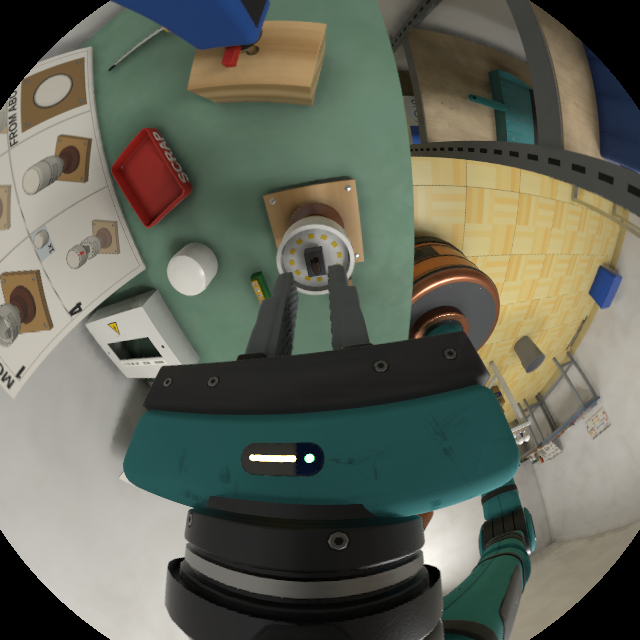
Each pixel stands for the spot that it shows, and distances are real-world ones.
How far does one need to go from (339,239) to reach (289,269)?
1.86 inches

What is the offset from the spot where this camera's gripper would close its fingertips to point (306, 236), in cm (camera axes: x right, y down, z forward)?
(-0.5, -3.8, 1.5)

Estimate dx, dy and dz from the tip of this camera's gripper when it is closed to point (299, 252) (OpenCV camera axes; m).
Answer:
(-0.011, -0.027, 0.024)

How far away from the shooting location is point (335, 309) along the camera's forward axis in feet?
0.35

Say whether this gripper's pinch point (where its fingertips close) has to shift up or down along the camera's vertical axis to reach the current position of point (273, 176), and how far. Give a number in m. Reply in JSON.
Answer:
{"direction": "up", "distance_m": 0.132}

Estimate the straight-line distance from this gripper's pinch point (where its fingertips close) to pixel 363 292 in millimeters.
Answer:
175

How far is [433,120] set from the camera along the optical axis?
14.34 inches

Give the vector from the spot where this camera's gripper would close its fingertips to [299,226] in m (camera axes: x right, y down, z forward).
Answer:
(-0.010, -0.042, 0.007)

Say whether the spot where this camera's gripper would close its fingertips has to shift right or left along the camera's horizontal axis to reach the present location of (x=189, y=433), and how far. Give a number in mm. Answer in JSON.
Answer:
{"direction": "left", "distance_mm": 30}

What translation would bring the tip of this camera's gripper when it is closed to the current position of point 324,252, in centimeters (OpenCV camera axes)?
(0.8, -2.7, 2.4)

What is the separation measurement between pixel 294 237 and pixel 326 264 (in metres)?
0.03

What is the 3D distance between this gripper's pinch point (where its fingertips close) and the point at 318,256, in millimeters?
25

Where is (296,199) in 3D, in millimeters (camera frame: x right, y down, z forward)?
(-25, -129, 223)

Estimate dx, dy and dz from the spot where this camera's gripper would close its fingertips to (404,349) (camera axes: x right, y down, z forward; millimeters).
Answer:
(29, 34, -88)

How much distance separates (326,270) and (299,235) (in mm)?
37

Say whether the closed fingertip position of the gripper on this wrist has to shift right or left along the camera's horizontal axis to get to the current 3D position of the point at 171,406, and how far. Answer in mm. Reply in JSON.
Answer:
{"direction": "left", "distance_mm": 42}

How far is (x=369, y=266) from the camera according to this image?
287mm

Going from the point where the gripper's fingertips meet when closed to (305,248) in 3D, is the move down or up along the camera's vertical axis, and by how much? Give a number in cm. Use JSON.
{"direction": "up", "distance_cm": 3.0}

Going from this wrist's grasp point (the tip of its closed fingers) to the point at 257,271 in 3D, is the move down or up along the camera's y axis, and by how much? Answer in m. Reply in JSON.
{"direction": "up", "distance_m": 0.038}

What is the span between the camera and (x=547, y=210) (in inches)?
32.97
